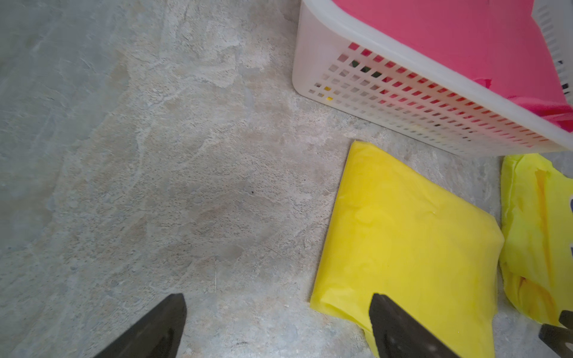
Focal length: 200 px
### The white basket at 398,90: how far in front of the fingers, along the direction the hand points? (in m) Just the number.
0.120

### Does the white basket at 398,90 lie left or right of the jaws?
right

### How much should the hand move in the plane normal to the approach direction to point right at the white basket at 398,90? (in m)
right 0.099, up 0.079

